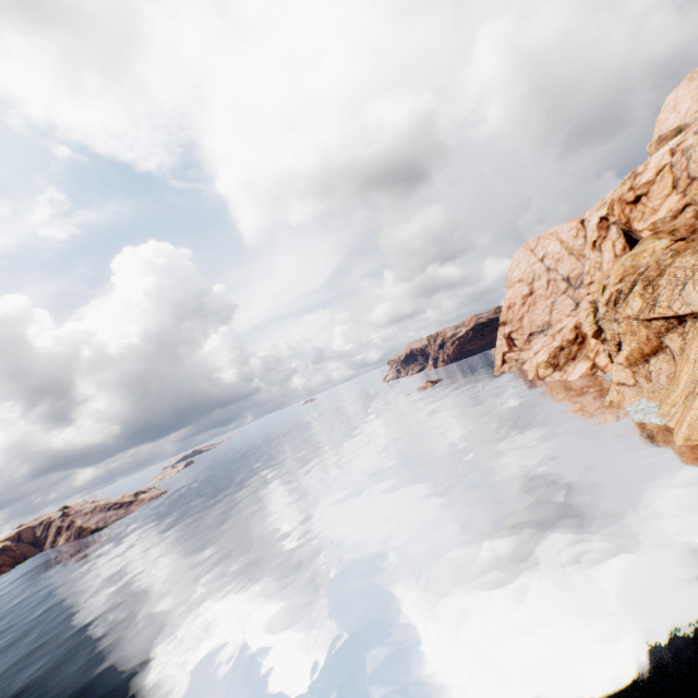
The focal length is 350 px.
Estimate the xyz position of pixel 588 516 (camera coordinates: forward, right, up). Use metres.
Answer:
(23.42, 16.07, -11.24)

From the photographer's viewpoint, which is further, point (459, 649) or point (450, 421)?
point (450, 421)

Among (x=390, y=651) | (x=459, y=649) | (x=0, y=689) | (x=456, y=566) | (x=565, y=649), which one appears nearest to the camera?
(x=565, y=649)

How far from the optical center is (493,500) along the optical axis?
30.4m

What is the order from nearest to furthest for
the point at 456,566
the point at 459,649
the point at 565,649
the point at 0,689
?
the point at 565,649 → the point at 459,649 → the point at 456,566 → the point at 0,689

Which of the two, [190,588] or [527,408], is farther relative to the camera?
[527,408]

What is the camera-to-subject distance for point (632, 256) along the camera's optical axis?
40719 mm

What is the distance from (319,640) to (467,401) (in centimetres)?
5466

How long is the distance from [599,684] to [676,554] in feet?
27.8

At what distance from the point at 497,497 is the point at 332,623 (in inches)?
655

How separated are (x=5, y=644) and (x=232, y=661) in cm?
4590

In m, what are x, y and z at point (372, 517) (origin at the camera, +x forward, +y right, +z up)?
(36.97, 2.48, -17.85)

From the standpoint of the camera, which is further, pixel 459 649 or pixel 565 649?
pixel 459 649

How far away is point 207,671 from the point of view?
79.6ft

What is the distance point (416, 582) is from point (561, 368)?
1917 inches

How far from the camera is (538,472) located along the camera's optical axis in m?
31.7

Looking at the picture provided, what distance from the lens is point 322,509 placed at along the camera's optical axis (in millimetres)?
45281

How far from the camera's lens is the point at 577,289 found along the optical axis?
7675cm

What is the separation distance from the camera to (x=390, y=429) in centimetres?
7481

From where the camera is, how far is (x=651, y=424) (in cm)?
3158

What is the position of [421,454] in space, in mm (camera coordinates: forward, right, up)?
(50375, 10469, -15191)

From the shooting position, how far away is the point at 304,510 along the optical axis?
4759 centimetres

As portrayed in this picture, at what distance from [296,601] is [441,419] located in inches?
1715
